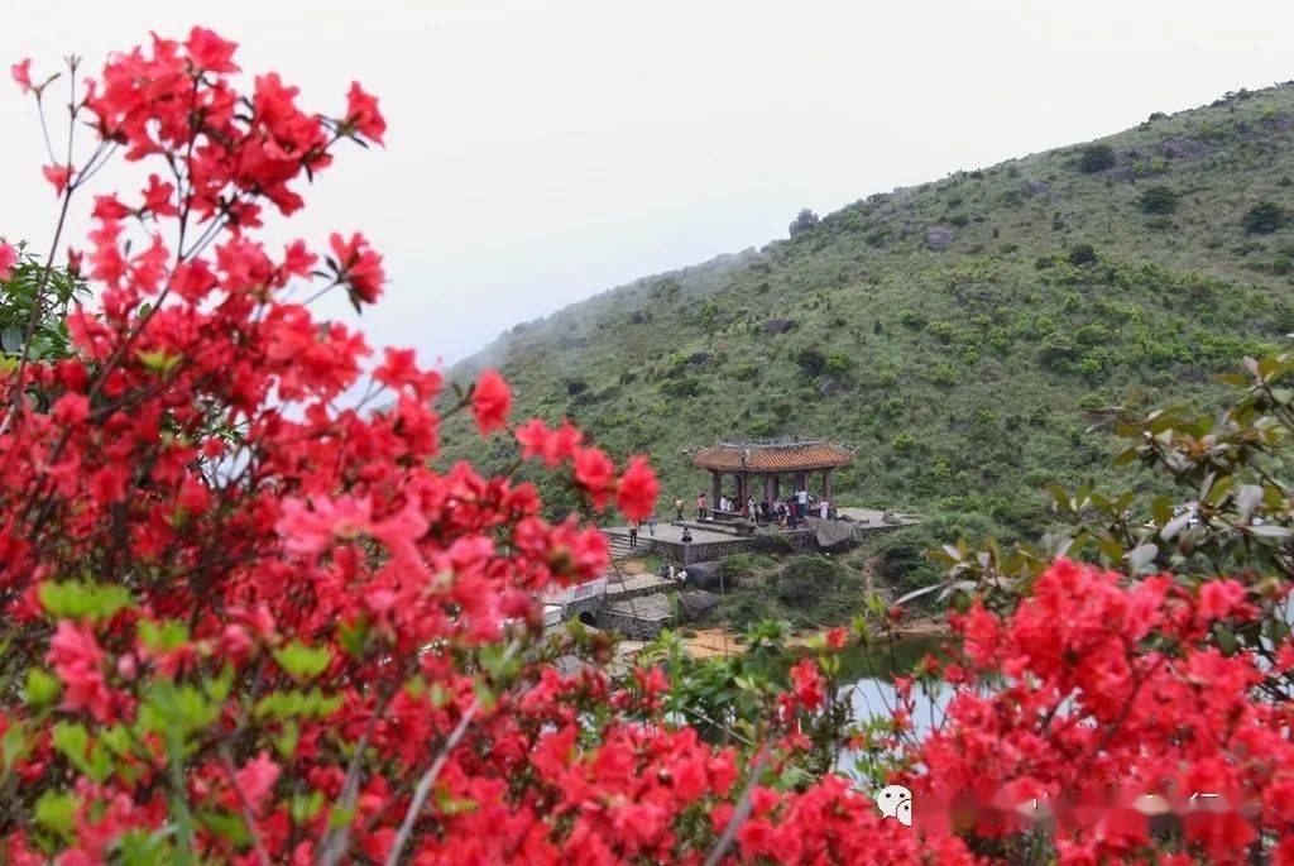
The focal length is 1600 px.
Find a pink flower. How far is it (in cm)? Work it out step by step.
Pixel: (81, 669)
Opposite edges: (62, 620), (101, 721)
Apparent size = sqrt((101 - 62)^2 + (721 - 620)^2) = 108 px
Actual size: about 5.1 cm
Distance = focal length * actual size / apparent size = 1600 * 5.1 / 108 = 75.6 cm
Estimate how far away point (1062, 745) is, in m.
0.81
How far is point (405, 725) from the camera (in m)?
0.78
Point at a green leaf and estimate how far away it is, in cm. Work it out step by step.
Pixel: (84, 599)
Opposite edges: (38, 596), (132, 602)
Apparent size = sqrt((132 - 38)^2 + (602 - 596)^2) = 94 px
Actual size: about 4.4 cm
Distance = focal length * actual size / apparent size = 1600 * 4.4 / 94 = 74.9 cm
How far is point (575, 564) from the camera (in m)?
0.76
